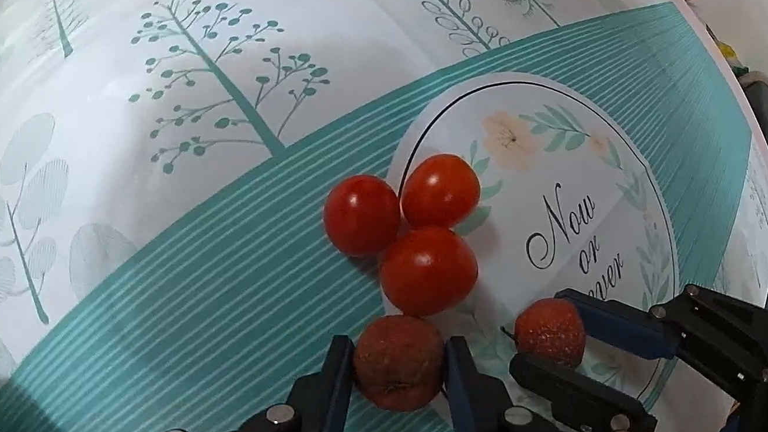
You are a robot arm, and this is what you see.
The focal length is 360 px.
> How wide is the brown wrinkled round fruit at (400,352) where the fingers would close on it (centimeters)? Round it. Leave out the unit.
3
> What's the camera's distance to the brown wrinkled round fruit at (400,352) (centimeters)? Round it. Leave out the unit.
11
